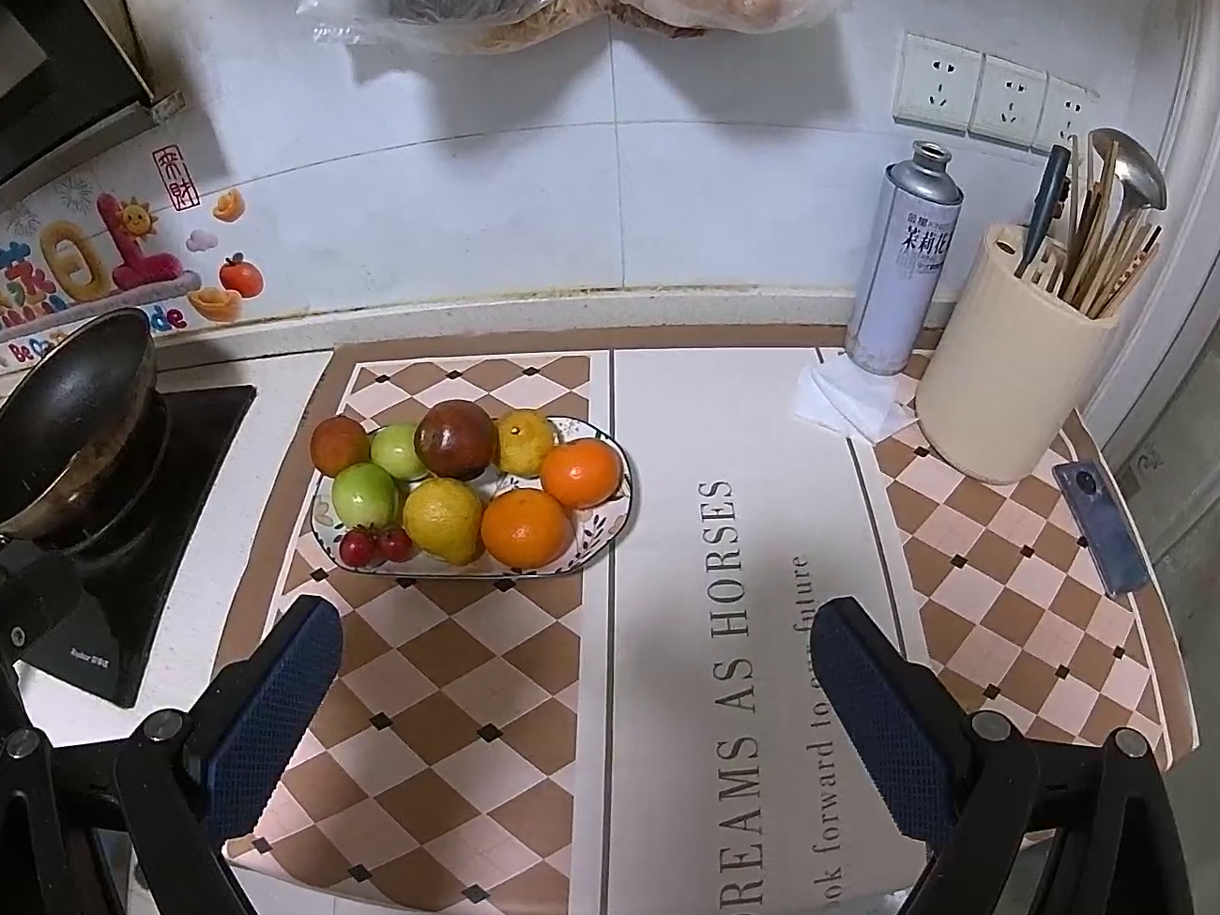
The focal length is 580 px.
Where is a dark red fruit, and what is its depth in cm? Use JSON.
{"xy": [453, 439], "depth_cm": 43.5}
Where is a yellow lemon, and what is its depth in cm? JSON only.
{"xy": [442, 519], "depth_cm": 41.5}
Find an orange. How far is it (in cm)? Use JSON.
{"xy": [526, 527], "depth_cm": 41.1}
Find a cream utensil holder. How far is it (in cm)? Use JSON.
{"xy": [1006, 381], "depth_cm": 38.1}
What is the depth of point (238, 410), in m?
0.600
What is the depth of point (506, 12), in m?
0.320
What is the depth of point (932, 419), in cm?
47.8
